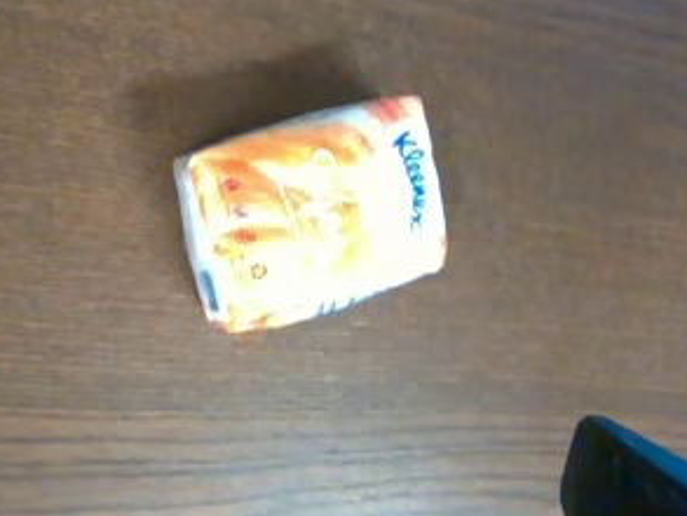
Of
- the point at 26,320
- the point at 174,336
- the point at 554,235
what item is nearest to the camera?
the point at 26,320

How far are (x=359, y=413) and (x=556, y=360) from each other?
7.9cm

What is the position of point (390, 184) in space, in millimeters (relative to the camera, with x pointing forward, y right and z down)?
(226, 13, -22)

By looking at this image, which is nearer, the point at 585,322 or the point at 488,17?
the point at 488,17

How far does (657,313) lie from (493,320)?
0.072 m

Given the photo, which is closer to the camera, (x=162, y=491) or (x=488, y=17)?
(x=162, y=491)

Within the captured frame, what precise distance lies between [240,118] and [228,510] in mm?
122

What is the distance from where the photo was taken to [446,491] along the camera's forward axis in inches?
10.91

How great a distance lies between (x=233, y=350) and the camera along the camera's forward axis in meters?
0.238

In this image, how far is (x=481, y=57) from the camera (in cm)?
27.1

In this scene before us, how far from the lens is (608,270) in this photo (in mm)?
301

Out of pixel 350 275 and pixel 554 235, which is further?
pixel 554 235

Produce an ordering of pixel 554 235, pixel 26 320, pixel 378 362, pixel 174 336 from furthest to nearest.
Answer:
pixel 554 235
pixel 378 362
pixel 174 336
pixel 26 320

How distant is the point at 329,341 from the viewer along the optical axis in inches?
9.97

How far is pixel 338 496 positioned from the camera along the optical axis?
0.849ft

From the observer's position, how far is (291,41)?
9.42 inches

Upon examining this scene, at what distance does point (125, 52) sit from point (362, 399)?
5.31 inches

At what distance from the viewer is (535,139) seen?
0.928 ft

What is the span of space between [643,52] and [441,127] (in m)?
0.091

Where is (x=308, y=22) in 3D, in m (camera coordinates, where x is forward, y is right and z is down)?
(0.241, -0.011, -0.075)

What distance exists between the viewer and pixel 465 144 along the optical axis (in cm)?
27.0

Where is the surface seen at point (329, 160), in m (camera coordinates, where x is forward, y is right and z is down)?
(0.217, -0.004, -0.028)

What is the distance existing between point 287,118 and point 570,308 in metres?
0.127
